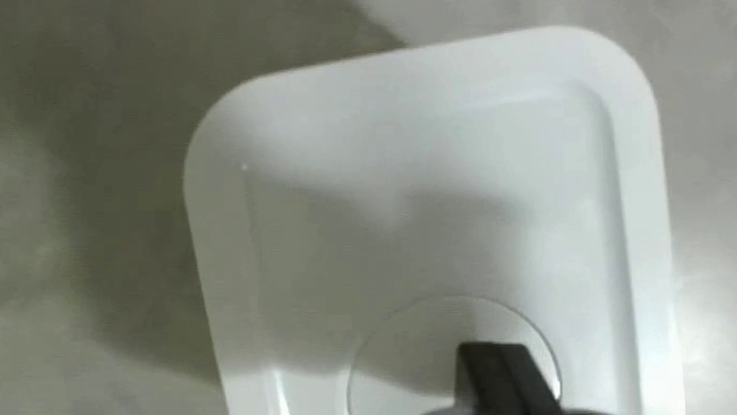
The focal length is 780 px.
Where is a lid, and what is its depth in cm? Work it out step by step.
Location: (413, 199)
Opposite edges: (200, 279), (670, 233)
Span in pixels = sqrt((670 - 200)^2 + (279 - 233)^2) = 472 px
Real span ≈ 10.8 cm
Distance from the camera = focal length * real span / span in pixels = 780 * 10.8 / 472 = 17.8 cm
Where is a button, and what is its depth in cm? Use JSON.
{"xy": [407, 357], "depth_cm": 18.4}
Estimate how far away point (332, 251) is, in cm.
17.8
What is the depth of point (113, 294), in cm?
34.3
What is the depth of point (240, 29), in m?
0.319
